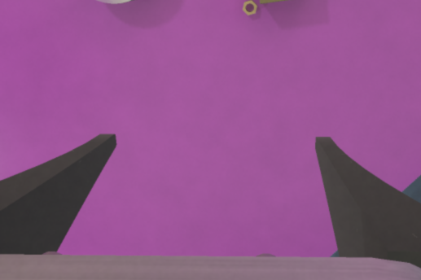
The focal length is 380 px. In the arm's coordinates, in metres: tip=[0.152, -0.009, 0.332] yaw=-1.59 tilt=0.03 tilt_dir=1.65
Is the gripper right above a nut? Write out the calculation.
Nut: pixel (246, 10)
Going straight down, the gripper lands at: (248, 34)
Error right in the image: about -0.001 m
Error up in the image: about 0.024 m
Image right, in the arm's axes = (cos(yaw), sin(yaw)) = (cos(-1.59), sin(-1.59)) = (-0.019, -1.000)
Image up, in the arm's axes = (-sin(yaw), cos(yaw)) = (1.000, -0.019)
Move = error right * image right + error up * image up = -0.001 * (-0.019, -1.000) + 0.024 * (1.000, -0.019) = (0.024, 0.001) m
New position = tip + move = (0.152, -0.009) + (0.024, 0.001) = (0.176, -0.008) m
Distance to move = sqrt(0.024^2 + 0.001^2) = 0.024 m
Lined up (within 0.02 m)? 0.024 >= 0.02, so no
